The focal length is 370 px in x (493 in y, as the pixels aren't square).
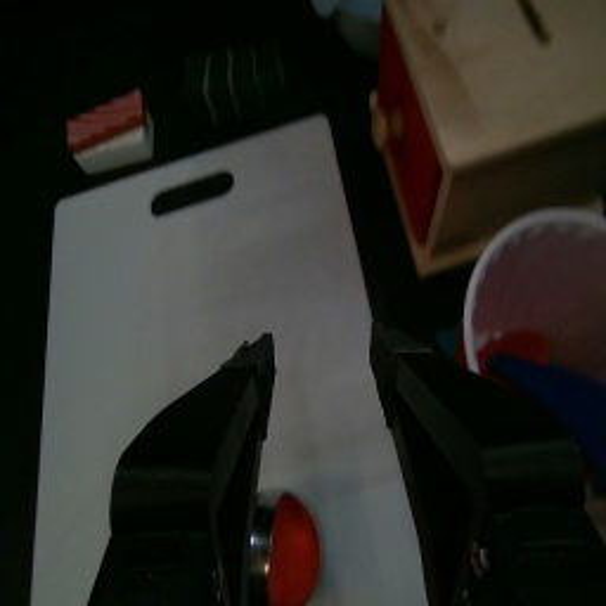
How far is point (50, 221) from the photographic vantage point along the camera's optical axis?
0.349m

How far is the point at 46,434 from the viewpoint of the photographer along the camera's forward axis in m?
0.281

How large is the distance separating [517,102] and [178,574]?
21.6 cm

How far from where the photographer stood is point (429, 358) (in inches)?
4.32

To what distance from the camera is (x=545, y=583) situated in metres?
0.062

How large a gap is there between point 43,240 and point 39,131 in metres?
0.114

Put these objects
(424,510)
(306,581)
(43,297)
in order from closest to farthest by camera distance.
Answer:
(424,510), (306,581), (43,297)

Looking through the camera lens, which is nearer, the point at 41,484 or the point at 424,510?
the point at 424,510

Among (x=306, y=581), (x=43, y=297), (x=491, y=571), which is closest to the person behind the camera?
(x=491, y=571)

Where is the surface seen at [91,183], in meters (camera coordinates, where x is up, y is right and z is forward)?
(0.088, -0.204, 0.357)

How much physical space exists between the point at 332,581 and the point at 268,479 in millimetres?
61

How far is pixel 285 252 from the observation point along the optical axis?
30.2 cm

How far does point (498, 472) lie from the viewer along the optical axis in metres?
0.070

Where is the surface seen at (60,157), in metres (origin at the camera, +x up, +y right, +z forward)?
(0.112, -0.246, 0.375)

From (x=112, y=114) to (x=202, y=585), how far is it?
0.367m

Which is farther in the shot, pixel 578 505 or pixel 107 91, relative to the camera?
pixel 107 91

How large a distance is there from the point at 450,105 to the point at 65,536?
320 mm

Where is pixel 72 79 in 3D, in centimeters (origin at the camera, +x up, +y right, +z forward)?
(18.9, -25.7, 41.2)

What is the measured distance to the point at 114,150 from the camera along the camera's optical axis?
34.6 cm

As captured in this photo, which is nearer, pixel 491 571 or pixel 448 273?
pixel 491 571

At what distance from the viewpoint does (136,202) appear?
1.118ft

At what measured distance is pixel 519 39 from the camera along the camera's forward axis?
0.203 metres
